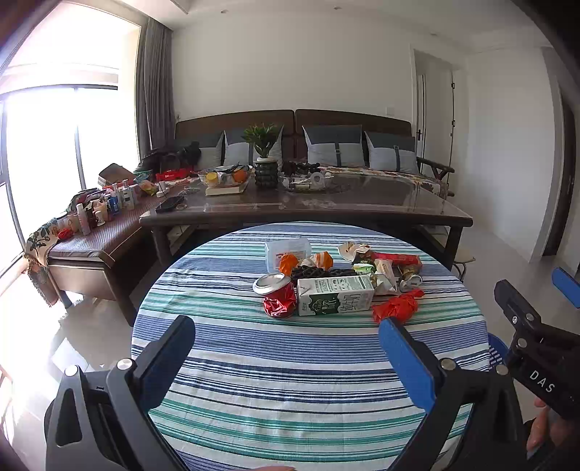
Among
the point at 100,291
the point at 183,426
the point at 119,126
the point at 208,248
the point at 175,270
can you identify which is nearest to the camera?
the point at 183,426

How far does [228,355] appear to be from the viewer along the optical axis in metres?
0.271

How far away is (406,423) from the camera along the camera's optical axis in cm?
16.8

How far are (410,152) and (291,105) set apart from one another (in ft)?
4.323

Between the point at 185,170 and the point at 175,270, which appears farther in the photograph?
the point at 185,170

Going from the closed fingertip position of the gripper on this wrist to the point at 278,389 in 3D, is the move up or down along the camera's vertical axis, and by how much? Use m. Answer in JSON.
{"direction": "down", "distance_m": 0.132}

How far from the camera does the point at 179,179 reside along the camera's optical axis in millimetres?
1667

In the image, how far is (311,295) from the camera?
1.046 ft

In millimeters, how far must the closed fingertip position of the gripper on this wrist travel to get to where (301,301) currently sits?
201

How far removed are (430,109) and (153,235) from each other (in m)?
3.744

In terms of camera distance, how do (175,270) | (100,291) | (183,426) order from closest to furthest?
(183,426) < (175,270) < (100,291)

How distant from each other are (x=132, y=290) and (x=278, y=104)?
2120mm

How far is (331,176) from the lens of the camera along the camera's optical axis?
0.893 meters

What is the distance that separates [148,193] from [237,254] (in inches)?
46.46

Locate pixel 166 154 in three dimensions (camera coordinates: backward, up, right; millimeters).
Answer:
(-1647, 855, -1065)

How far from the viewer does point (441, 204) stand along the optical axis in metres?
0.800

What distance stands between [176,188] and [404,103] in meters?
2.458

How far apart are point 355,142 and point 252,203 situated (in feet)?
5.410

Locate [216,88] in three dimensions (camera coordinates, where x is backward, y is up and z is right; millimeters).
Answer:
(-1843, 1729, -740)

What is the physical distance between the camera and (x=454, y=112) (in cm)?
192.7

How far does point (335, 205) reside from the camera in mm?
717

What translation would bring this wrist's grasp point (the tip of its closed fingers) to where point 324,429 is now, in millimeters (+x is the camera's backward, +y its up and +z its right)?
(-48, -159, 41)

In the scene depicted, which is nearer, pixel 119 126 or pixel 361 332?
pixel 361 332

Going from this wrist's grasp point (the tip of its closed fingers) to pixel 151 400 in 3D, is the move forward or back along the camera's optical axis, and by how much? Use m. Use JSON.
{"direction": "back", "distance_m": 0.073}

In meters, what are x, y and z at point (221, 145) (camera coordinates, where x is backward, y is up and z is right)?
(-1.960, 1.028, -0.638)

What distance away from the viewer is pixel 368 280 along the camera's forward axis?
339 mm
